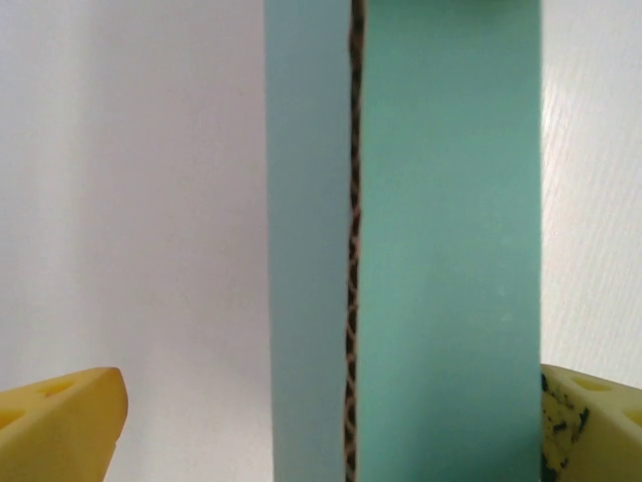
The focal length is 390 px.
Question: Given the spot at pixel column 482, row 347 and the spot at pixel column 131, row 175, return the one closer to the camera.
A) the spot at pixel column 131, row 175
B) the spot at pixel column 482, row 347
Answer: B

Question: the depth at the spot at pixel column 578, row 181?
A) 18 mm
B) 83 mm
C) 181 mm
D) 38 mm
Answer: C

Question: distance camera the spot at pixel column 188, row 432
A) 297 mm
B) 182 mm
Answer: B

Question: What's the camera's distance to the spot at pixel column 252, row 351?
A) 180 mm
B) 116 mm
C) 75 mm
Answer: A

